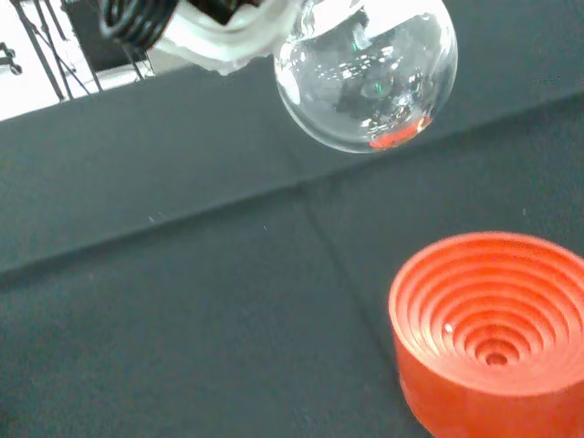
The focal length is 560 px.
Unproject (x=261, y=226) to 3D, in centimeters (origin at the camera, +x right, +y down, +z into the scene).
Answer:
(-2.4, 0.5, 40.7)

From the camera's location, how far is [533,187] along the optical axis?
1.256 feet

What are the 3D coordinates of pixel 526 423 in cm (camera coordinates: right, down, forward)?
(9.0, 8.0, 21.9)

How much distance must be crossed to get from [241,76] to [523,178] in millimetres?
353

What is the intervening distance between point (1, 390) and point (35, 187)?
23.6cm

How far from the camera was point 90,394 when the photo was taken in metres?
0.316

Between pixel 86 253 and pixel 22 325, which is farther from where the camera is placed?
pixel 86 253

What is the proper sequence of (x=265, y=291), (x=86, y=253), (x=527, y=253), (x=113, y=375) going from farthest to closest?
(x=86, y=253) → (x=265, y=291) → (x=113, y=375) → (x=527, y=253)

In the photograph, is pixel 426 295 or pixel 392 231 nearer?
pixel 426 295

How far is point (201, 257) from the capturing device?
1.286ft

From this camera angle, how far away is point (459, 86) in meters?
0.514

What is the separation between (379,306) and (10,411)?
21.8 centimetres

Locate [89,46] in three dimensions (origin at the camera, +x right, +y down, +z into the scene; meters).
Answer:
(-0.961, -0.815, 2.647)

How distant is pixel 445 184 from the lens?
0.404 meters

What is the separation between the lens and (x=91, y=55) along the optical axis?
2.667m

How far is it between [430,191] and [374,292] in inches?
4.13

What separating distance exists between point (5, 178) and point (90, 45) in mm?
2343

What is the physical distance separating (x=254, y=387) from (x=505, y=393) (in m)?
0.136

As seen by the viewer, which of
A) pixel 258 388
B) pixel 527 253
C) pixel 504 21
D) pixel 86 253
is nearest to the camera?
pixel 527 253

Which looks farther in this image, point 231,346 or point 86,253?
point 86,253

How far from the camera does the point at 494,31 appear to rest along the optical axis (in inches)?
23.38

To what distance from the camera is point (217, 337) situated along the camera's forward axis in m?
0.331

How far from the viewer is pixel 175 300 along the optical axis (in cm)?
36.3
